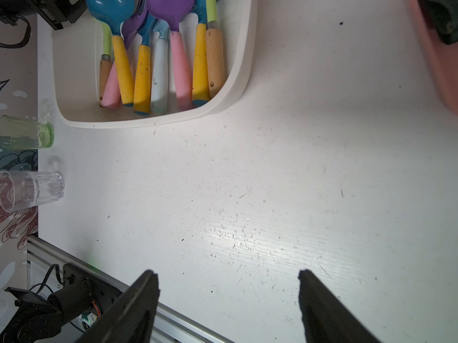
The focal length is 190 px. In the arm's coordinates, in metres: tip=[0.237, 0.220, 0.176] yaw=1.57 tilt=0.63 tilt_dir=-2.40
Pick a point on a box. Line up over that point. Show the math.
Box: at (244, 59)
Going straight down, the gripper lands at: (284, 210)
Gap right in the image ≈ -0.027 m
Gap up in the image ≈ 0.150 m
Image right, in the arm's axes = (cos(yaw), sin(yaw)) = (cos(1.57), sin(1.57)) = (0.001, 1.000)
Image up, in the arm's axes = (-sin(yaw), cos(yaw)) = (-1.000, 0.001)
Move = gap right · image right + gap up · image up = -0.027 · (0.001, 1.000) + 0.150 · (-1.000, 0.001) = (-0.150, -0.027) m
Goal = tip + move = (0.237, 0.220) + (-0.150, -0.027) = (0.087, 0.193) m
Length of the move = √((-0.150)² + (-0.027)²) = 0.152 m
Lined up to begin with (within 0.02 m)? 0.152 ≥ 0.02, so no
